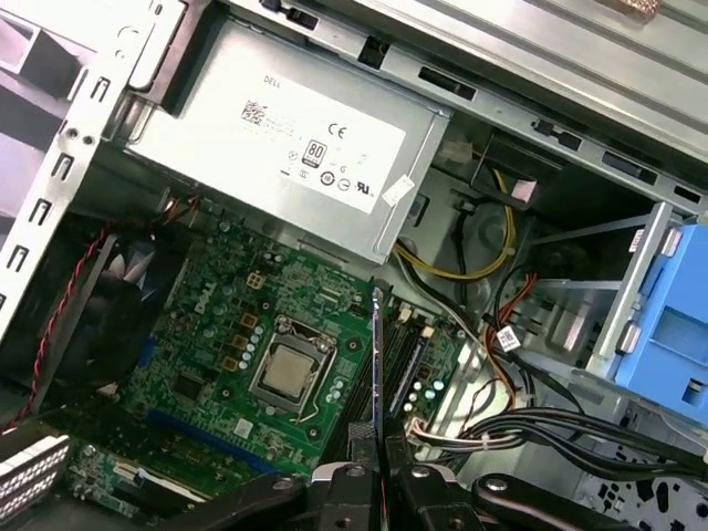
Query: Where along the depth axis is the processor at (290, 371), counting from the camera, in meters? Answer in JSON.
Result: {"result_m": 0.337}
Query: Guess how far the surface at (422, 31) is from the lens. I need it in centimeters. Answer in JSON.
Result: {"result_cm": 19.0}
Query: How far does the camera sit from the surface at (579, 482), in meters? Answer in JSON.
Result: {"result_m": 0.362}
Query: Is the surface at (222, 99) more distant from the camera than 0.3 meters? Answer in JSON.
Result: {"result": false}
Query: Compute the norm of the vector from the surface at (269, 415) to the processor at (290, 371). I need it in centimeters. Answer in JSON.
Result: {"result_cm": 4.0}
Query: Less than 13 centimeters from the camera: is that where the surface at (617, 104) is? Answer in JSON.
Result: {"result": false}
